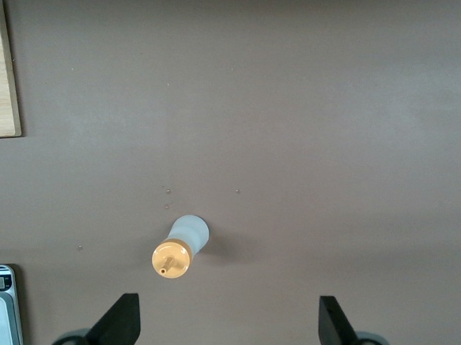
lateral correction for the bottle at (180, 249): left
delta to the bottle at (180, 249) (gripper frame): left 8.5 cm, down 5.1 cm, forward 25.7 cm
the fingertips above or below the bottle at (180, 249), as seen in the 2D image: below
